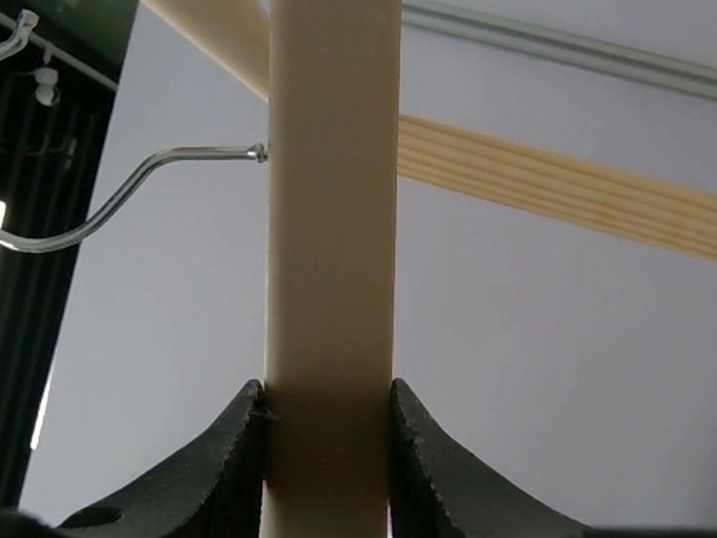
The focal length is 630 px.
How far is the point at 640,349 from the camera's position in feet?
2.652

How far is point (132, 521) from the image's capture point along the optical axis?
2.61 inches

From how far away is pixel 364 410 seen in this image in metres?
0.130

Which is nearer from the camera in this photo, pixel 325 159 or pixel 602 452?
pixel 325 159

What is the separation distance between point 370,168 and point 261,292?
73.7 centimetres

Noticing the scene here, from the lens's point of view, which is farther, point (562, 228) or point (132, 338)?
point (132, 338)

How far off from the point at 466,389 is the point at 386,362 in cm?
72.9

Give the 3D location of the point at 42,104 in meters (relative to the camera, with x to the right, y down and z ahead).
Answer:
(-1.240, -0.643, 2.450)

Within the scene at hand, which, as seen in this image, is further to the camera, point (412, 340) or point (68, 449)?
point (68, 449)

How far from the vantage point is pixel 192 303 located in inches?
34.00

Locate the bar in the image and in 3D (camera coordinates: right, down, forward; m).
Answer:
(333,231), at (-0.005, -0.008, 0.131)

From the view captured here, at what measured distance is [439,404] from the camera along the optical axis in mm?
837

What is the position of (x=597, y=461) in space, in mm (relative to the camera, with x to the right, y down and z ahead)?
(316, 255, 820)

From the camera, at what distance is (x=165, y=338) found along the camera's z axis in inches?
34.26

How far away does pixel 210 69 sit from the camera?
2.802ft

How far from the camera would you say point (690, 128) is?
0.790 m

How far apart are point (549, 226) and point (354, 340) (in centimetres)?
72.8

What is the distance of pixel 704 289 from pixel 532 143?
0.286 meters

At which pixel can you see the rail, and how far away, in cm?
(602, 191), 47.1 cm
